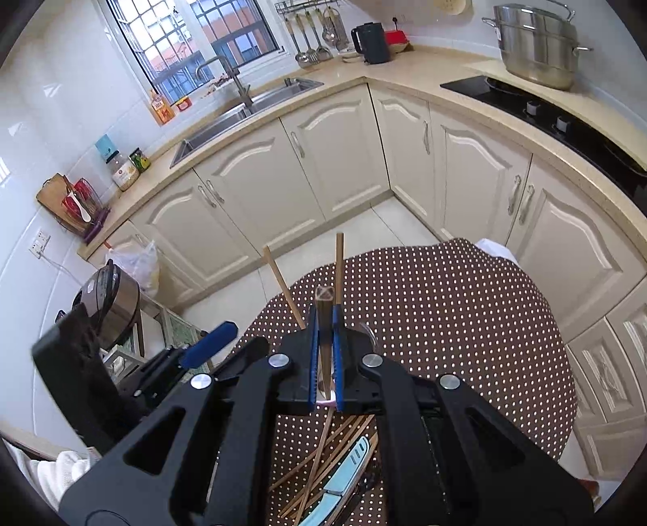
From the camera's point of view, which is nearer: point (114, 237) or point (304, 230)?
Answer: point (114, 237)
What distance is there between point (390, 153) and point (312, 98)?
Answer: 51 cm
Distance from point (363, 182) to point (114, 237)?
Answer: 146 cm
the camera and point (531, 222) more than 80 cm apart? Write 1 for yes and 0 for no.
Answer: 0
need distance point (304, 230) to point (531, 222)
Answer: 121 cm
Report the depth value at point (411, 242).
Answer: 136 cm
